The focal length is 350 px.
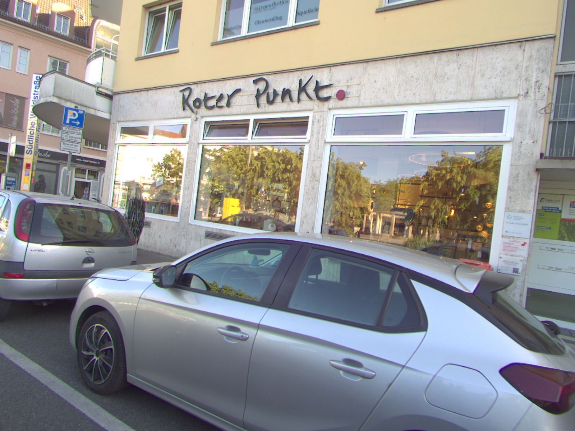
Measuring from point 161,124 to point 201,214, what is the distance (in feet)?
8.99

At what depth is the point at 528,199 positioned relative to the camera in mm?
5047

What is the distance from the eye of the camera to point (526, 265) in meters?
5.01

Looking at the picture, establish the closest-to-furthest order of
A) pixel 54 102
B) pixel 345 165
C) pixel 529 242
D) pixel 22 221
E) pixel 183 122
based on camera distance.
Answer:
pixel 22 221
pixel 529 242
pixel 183 122
pixel 54 102
pixel 345 165

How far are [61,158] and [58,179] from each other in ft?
4.55

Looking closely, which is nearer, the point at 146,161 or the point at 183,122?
the point at 183,122

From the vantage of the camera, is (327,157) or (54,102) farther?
(54,102)

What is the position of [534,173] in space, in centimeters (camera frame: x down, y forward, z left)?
(-59, 503, -364)

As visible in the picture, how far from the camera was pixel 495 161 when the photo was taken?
11.5 m

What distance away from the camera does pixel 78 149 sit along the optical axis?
8543mm

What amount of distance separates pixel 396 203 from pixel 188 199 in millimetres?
6712

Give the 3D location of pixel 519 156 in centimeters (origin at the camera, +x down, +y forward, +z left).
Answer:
(-86, 514, -347)

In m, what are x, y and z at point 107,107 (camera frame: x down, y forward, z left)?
(-3.21, 11.39, 5.53)

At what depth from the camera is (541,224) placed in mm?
5639

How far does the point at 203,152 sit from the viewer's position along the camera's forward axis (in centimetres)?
904

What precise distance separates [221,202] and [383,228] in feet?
80.6

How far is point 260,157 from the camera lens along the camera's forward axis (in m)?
17.1

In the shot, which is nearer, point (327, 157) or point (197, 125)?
point (327, 157)

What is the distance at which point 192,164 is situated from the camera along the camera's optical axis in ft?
29.9

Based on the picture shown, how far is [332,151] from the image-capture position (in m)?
7.05

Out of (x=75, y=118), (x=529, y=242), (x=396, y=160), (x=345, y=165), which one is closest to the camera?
(x=529, y=242)

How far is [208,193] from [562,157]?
7.50m

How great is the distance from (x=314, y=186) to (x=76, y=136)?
18.8 ft
